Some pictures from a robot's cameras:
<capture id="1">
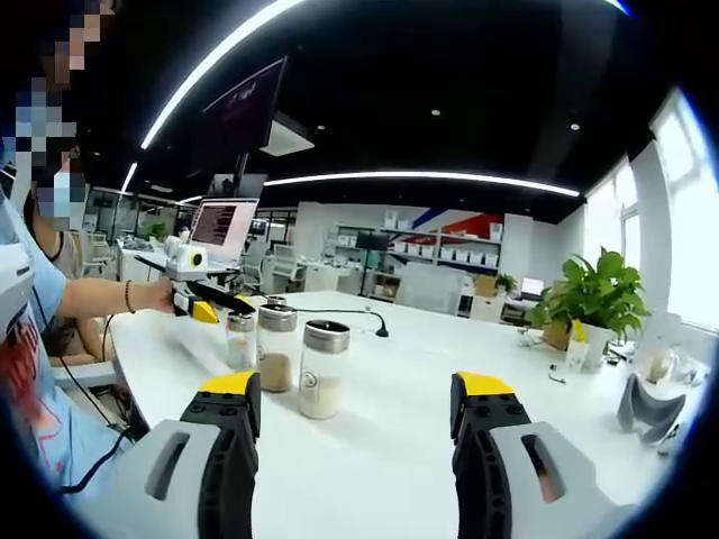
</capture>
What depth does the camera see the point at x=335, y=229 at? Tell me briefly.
About 5.38 meters from the camera.
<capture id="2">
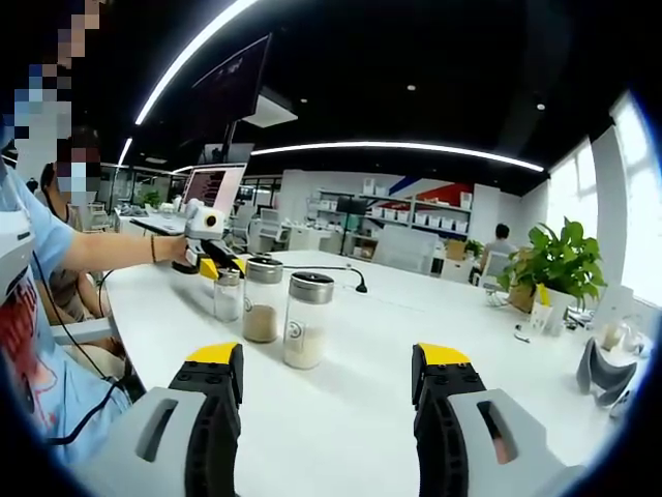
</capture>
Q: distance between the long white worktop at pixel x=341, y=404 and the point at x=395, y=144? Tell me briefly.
About 3.95 meters apart.
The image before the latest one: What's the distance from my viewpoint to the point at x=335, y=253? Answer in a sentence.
That's 5.38 meters.
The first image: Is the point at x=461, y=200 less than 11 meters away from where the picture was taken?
yes
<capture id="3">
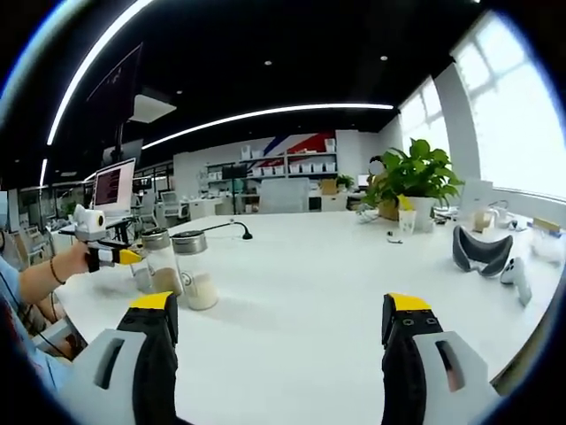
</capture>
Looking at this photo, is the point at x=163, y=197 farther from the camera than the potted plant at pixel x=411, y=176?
yes
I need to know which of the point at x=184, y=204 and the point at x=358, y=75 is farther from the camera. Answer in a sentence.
The point at x=184, y=204 is further.
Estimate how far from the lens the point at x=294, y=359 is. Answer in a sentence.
It's 0.16 meters away.
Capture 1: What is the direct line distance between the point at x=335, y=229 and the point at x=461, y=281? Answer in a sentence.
I'd say 4.19 meters.
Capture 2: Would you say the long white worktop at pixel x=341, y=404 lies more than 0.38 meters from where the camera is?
no
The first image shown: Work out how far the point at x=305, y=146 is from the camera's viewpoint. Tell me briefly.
Depth: 3.22 meters.
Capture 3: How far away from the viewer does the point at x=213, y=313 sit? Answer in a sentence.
That's 0.24 meters.
